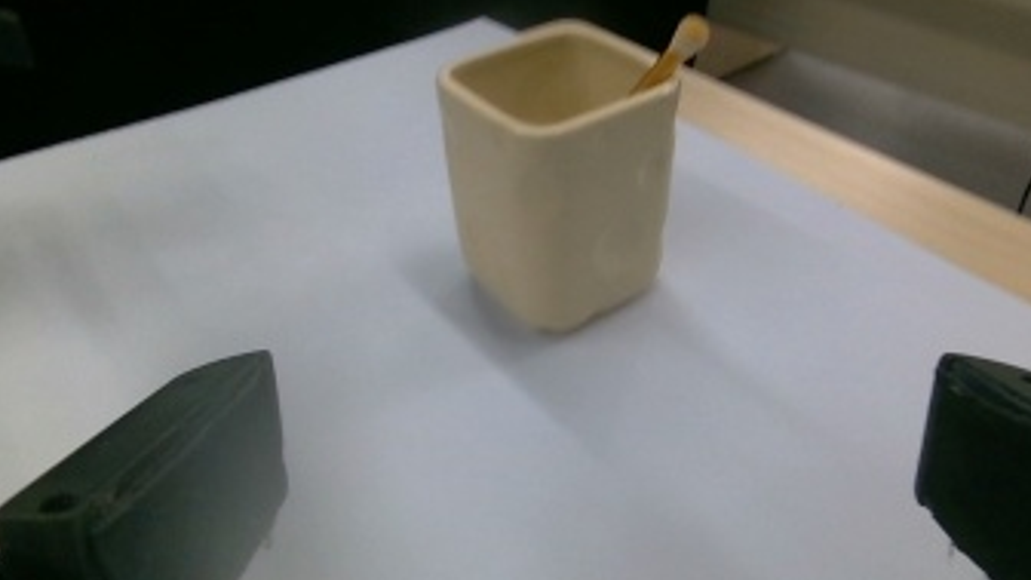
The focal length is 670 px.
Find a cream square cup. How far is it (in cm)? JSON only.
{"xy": [559, 145], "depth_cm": 24.3}
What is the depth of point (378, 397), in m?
0.297
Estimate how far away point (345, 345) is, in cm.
32.1
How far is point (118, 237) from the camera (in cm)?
39.3
